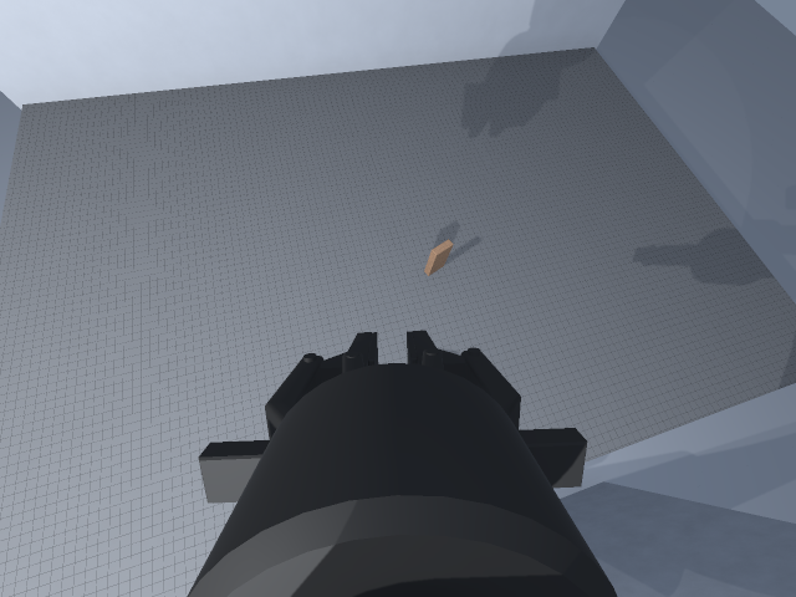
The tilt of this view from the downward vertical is 23 deg.
